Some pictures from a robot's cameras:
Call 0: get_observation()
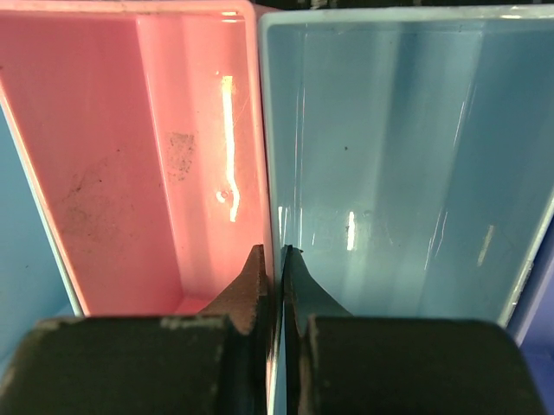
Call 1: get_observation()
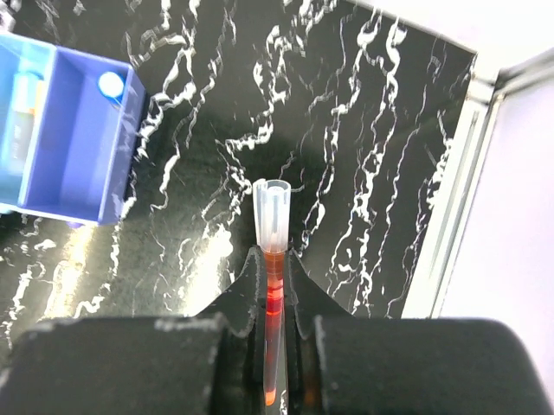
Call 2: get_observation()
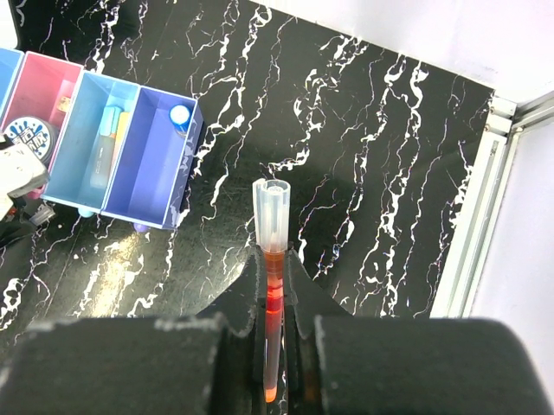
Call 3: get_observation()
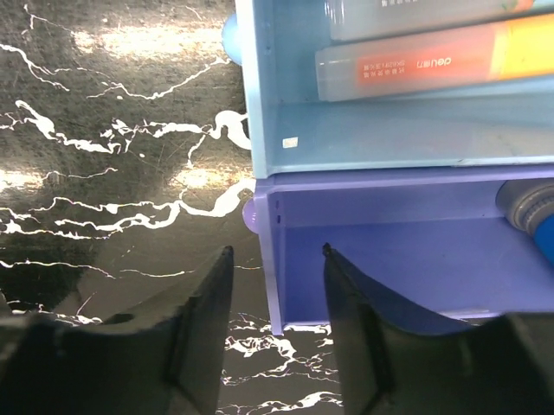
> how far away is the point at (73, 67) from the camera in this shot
0.163 metres
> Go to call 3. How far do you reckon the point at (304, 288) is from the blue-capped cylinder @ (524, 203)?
0.122 metres
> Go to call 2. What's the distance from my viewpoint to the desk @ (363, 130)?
0.504 metres
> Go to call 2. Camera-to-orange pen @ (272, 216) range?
0.133 metres
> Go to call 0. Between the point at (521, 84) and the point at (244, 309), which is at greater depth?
The point at (521, 84)
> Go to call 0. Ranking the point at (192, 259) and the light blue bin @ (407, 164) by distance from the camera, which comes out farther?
The point at (192, 259)
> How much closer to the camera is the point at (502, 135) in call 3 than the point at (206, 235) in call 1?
0.301 metres
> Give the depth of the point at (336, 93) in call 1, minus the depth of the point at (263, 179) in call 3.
0.332 metres
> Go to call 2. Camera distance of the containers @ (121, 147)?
0.412 metres
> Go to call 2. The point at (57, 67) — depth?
0.436 metres
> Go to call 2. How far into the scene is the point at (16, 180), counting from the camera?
0.333 metres
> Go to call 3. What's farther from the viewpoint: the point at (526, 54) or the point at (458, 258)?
The point at (458, 258)
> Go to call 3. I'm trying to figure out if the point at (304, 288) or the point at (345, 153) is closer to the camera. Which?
The point at (345, 153)
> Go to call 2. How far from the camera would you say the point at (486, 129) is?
0.521 metres
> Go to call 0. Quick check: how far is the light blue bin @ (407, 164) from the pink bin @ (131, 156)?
0.140 metres
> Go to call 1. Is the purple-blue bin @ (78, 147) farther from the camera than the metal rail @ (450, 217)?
No
